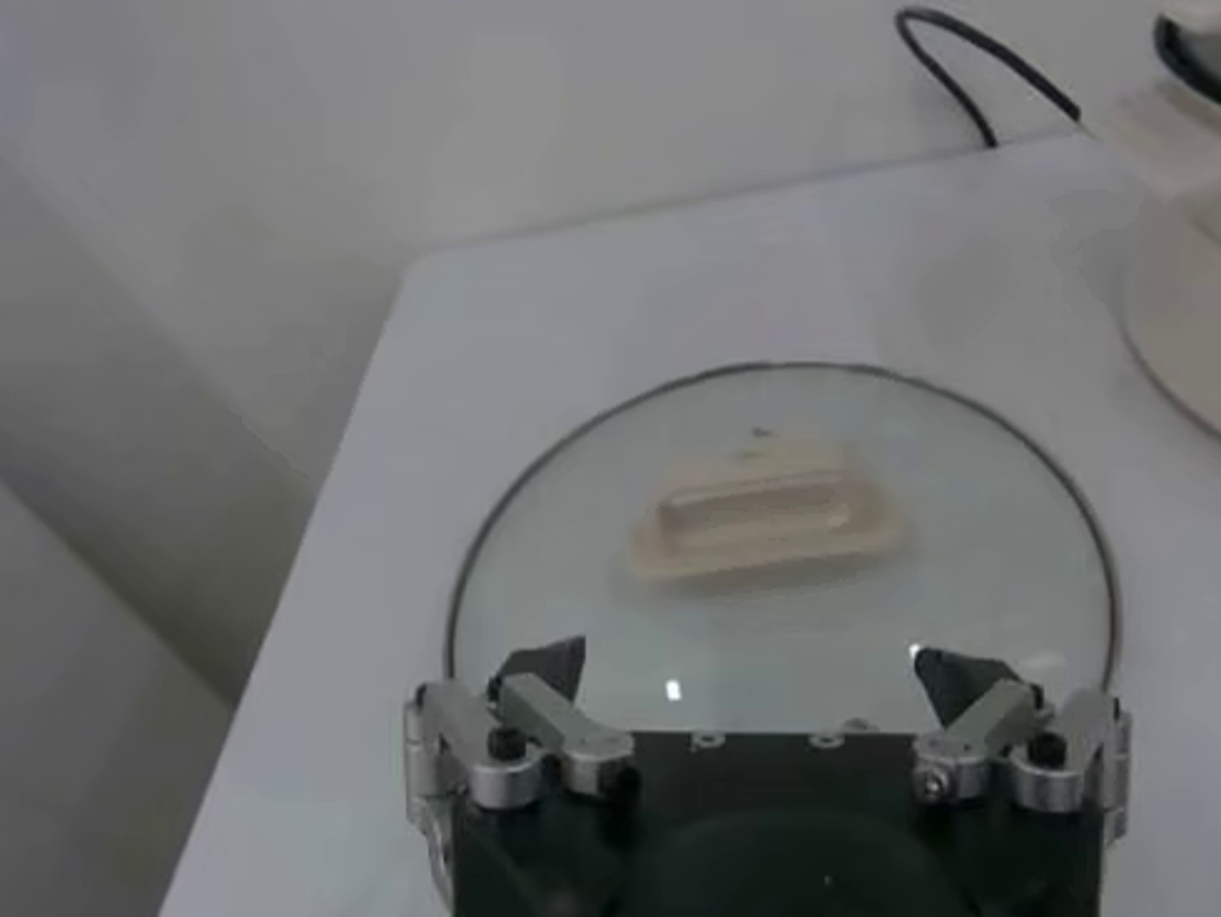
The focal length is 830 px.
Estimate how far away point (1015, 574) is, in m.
0.33
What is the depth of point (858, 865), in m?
0.12
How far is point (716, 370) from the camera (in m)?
0.45
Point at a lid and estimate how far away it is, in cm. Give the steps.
Position in the image: (751, 591)
Endpoints: (474, 548), (1102, 548)
Apparent size = 1102 - 474 = 628 px
Physical size ≈ 27.5 cm
Depth = focal length * physical size / apparent size = 830 * 27.5 / 628 = 36.3 cm
